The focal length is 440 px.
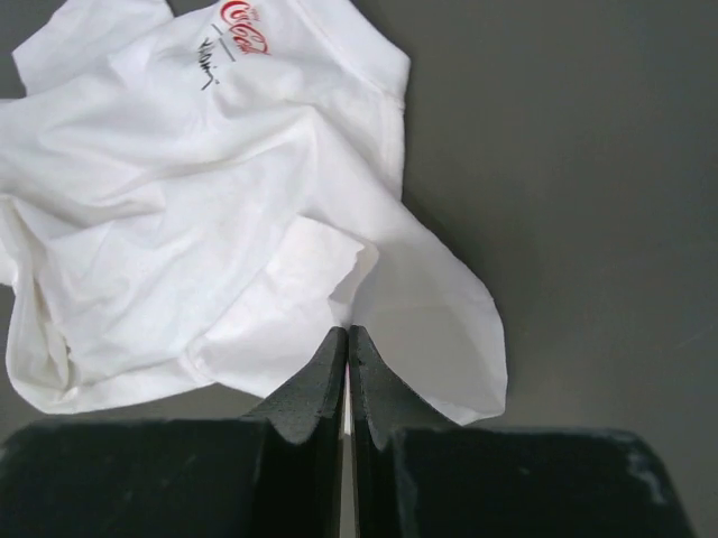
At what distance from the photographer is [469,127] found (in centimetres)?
24.8

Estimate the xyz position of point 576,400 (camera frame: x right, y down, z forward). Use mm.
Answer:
(113, 67, 228)

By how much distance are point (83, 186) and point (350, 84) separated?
0.252 metres

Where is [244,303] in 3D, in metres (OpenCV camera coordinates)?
(-0.081, 0.021, 0.310)

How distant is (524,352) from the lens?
0.238 metres

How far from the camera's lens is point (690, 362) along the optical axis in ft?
0.677

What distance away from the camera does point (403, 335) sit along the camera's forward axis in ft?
0.821

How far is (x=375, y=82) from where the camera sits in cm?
26.3

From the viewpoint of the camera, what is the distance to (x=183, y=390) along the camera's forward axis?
1.106 feet

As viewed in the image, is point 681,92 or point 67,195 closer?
point 681,92

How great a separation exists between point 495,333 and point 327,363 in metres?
0.155

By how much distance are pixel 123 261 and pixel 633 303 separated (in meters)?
0.354

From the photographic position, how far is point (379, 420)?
0.073m

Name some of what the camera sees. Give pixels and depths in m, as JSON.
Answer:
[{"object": "white t-shirt", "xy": [224, 202], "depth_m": 0.303}]

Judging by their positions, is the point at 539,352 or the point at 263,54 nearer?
the point at 539,352

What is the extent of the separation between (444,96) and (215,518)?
10.27 inches

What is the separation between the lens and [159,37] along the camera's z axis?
339mm

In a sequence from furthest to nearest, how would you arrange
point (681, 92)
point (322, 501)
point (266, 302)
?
point (266, 302) → point (681, 92) → point (322, 501)
